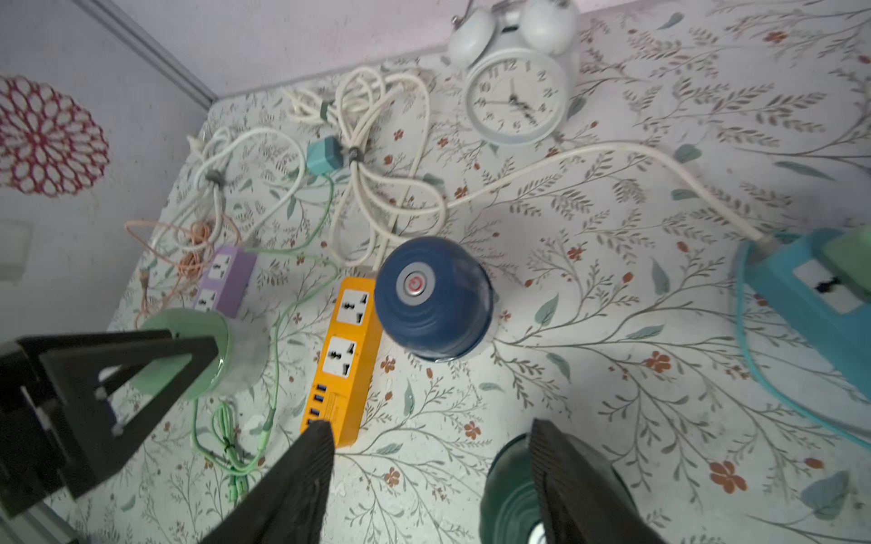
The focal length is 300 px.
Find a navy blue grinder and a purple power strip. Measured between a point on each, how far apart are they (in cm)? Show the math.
Navy blue grinder: at (433, 289), depth ≈ 21.1 cm
Purple power strip: at (222, 284), depth ≈ 41.9 cm
Difference in the image plane ≈ 29.1 cm
Depth difference = 41.9 − 21.1 = 20.8 cm
Distance = √(difference in the image plane² + depth difference²) = √(29.1² + 20.8²) = 35.8 cm
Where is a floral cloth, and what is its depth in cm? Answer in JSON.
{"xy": [733, 84], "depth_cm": 29.6}
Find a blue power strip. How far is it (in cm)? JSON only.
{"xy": [769, 276], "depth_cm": 22.1}
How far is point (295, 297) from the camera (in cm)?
40.5
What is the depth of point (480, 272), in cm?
22.8
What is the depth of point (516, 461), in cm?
17.4
